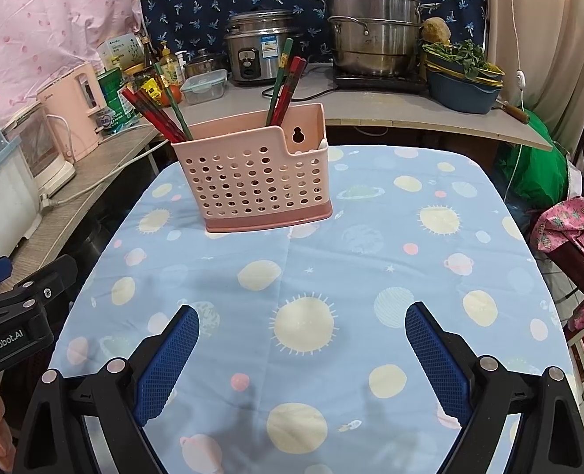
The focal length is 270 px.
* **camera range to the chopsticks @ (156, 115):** 0.260 m
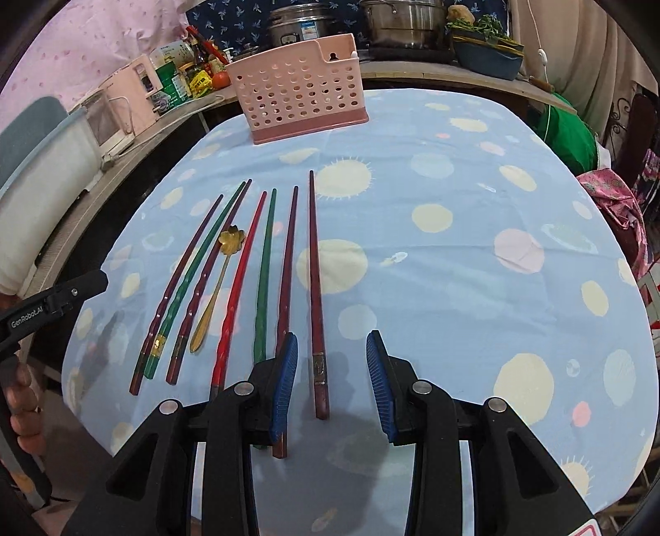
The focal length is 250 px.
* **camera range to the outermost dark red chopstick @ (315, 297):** 0.175 m
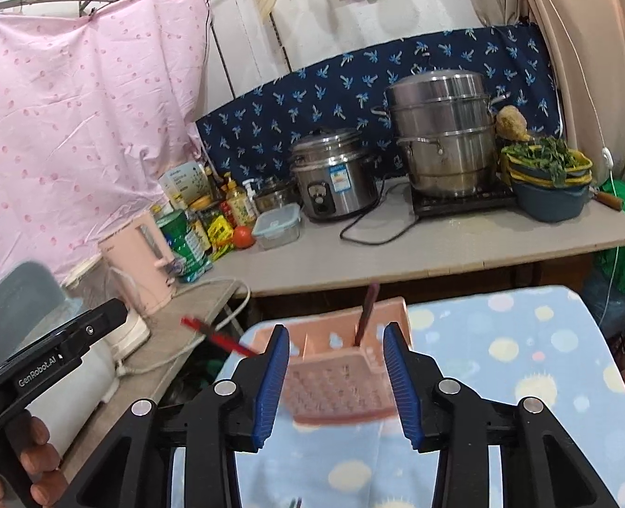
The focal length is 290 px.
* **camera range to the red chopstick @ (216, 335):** 0.286 m
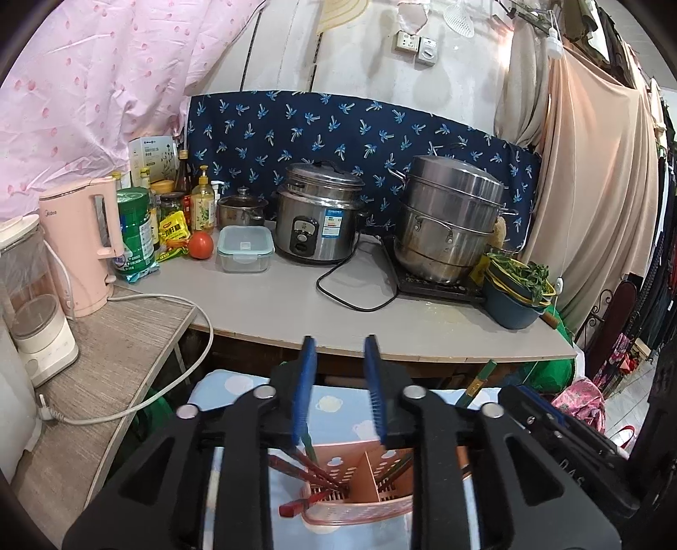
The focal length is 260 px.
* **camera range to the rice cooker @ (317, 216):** 0.654 m
